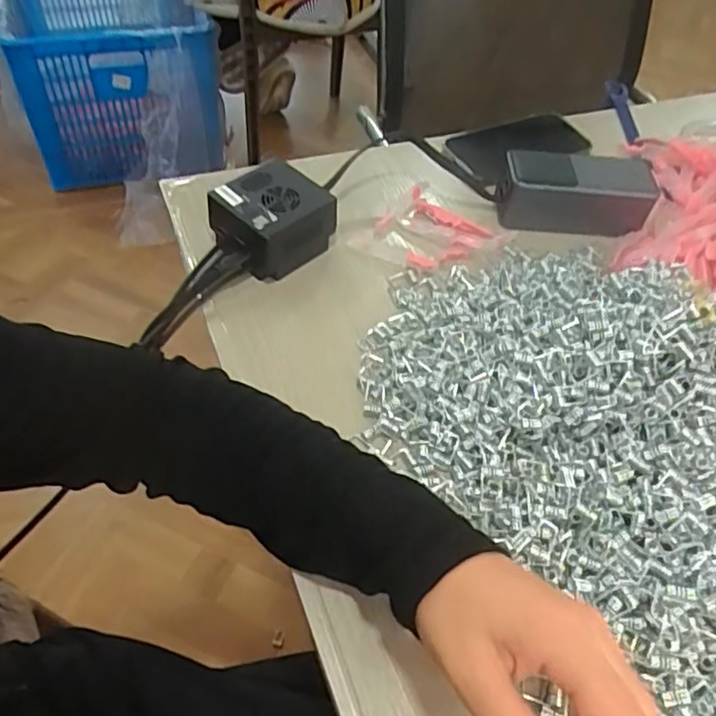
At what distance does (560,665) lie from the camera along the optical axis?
23.4cm

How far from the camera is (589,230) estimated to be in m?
0.559

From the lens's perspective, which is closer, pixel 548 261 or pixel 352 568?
pixel 352 568

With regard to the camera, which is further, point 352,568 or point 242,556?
point 242,556

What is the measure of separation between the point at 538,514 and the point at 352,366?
0.531ft

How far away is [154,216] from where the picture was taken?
1.465 meters

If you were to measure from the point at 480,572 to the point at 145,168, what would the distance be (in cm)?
143.3

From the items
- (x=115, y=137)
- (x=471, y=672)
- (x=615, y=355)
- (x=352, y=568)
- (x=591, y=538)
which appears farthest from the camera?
(x=115, y=137)

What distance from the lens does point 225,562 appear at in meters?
1.059

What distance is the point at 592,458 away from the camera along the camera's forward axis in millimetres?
399

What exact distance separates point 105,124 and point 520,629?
1.484m

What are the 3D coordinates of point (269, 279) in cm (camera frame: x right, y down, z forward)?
(-7.0, -6.2, 50.1)

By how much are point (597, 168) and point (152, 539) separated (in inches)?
35.44

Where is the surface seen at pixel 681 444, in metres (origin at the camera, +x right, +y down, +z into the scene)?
(0.204, 0.055, 0.396)

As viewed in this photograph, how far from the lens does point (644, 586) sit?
0.351 metres

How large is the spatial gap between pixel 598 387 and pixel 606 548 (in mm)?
107

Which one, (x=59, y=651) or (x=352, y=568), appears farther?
(x=59, y=651)

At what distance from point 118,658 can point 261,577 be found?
55.0 cm

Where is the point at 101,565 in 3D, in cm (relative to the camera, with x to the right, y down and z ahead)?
(-42.9, 34.8, 105.3)

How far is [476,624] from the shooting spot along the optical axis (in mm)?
251

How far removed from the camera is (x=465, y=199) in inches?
22.78

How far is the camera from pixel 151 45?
1.294 meters

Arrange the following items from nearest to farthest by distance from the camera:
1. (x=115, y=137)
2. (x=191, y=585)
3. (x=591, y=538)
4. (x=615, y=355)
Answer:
(x=591, y=538), (x=615, y=355), (x=191, y=585), (x=115, y=137)
